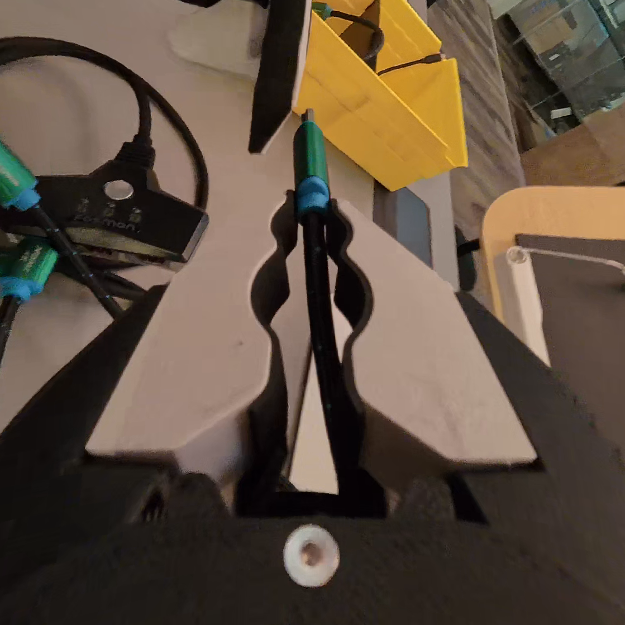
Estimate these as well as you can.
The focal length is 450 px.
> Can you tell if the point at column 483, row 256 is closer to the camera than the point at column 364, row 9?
Yes
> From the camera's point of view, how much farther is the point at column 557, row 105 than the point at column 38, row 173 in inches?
164.2 inches
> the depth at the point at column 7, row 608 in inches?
2.0 inches
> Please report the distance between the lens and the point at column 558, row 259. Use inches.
12.7 inches
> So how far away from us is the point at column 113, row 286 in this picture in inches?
10.8 inches
